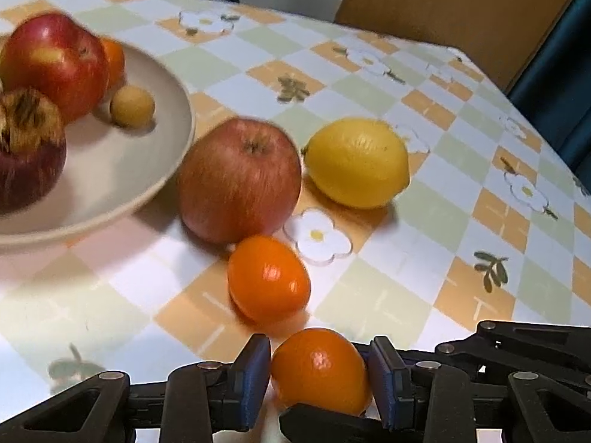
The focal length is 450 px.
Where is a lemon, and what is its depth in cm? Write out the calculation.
Location: (357, 160)
Endpoints: (326, 125), (391, 199)
Size in the image = sqrt((391 - 326)^2 + (199 - 125)^2) = 98 px
Real size: about 5.9 cm
Distance = focal length * real size / size in the image = 450 * 5.9 / 98 = 27.1 cm
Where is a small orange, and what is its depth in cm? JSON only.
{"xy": [317, 368], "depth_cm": 14.6}
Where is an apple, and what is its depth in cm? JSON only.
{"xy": [51, 54], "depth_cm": 18.5}
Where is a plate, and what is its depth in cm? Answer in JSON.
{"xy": [114, 168], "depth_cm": 22.7}
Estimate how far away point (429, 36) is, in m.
0.645
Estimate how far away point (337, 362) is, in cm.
14.8
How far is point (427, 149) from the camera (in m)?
0.379
